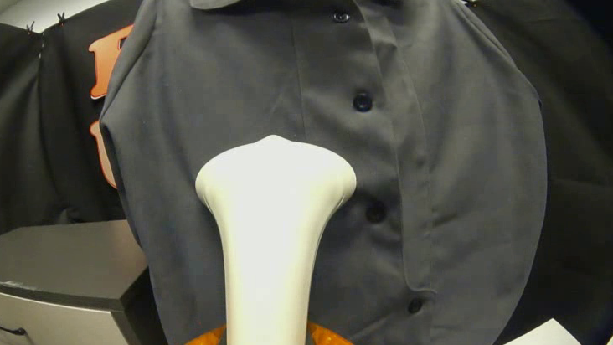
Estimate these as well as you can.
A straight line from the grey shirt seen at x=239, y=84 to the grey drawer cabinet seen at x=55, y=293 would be 30 centimeters long.
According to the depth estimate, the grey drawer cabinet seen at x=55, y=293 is 16 centimeters from the camera.
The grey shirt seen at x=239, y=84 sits 22 centimeters from the camera.
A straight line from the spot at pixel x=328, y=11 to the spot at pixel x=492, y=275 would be 35 centimeters long.
